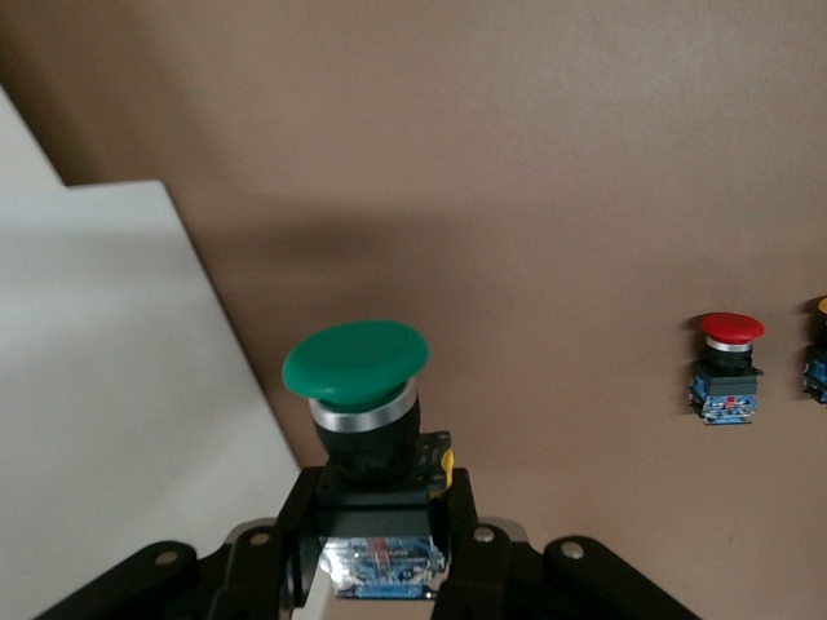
1. To nest the green button near [352, 367] onto the red-capped button near [728, 328], which horizontal direction must the green button near [352, 367] move as the camera sees it: left or right?
right
2. If arms enter from the left and right edges of the photo and the nearer arm always does the grasp, should the left arm take the red-capped button near [728, 328]?
no
3. If someone denied that the green button near [352, 367] is farther from the camera than the red-capped button near [728, 328], would they be right or wrong?
right
